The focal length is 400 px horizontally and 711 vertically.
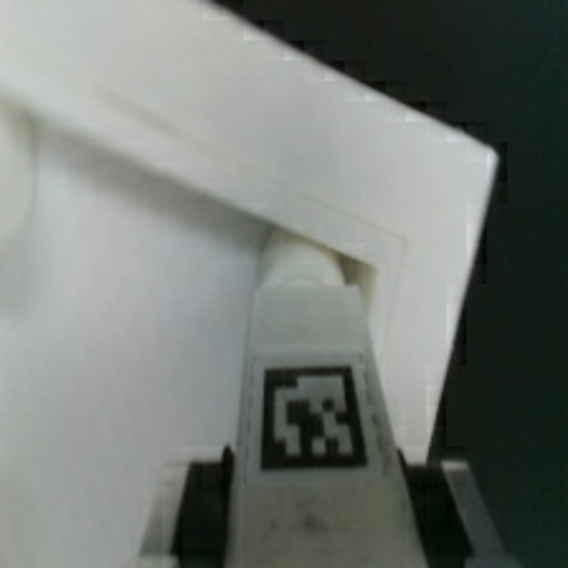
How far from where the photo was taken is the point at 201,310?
0.512ft

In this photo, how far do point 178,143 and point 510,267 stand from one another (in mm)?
124

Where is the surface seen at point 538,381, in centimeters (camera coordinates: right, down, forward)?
(10.1, 2.3, 16.1)

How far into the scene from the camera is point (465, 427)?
6.50 inches

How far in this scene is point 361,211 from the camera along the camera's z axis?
0.398 ft

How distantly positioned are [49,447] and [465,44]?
0.184 meters

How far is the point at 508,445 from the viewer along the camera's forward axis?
166 millimetres

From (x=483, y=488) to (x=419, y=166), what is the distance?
0.096 m

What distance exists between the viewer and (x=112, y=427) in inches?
6.51

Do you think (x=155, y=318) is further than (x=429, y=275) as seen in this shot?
Yes

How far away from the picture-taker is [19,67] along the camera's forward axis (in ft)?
0.376

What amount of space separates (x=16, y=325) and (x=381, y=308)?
0.140m

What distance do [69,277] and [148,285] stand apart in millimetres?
30

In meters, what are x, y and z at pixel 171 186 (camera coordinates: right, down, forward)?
(-0.043, -0.019, 0.147)

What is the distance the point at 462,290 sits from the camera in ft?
0.409

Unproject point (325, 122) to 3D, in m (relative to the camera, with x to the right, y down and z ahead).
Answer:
(0.011, -0.026, 0.117)

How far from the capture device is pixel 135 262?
153mm

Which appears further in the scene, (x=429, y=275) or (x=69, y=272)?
(x=69, y=272)

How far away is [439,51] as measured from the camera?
140mm

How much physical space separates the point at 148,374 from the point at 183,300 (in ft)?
0.077
